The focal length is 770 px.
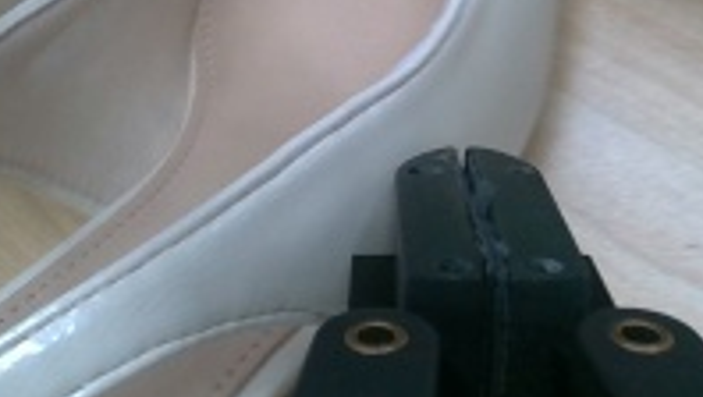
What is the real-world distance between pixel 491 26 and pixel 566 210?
0.036 m

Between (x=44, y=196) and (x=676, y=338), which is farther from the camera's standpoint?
(x=44, y=196)

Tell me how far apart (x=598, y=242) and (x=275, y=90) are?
0.072 meters

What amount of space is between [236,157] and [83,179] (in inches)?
1.26

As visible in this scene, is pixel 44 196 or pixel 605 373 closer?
pixel 605 373

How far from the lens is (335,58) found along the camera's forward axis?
0.158 meters

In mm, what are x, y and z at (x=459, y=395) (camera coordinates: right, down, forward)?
(11, 20, 80)

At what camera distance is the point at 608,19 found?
0.144m

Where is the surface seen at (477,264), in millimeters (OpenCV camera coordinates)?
(13, 7, 80)

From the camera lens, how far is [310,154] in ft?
0.387

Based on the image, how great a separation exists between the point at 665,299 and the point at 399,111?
0.181ft

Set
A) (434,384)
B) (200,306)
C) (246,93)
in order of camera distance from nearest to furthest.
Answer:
(434,384) → (200,306) → (246,93)

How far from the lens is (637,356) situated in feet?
0.224

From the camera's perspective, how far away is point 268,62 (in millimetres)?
164

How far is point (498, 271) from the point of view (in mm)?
79

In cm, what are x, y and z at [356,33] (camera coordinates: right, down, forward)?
(0.1, -3.4, 15.8)

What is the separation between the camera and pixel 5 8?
0.134 metres

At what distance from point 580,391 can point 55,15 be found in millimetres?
108

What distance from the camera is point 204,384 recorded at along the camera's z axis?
12.9 cm

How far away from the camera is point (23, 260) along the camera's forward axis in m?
0.174

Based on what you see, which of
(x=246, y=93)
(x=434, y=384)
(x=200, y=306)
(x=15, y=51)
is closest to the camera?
(x=434, y=384)

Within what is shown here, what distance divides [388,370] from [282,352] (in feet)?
0.214

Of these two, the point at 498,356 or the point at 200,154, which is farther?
the point at 200,154
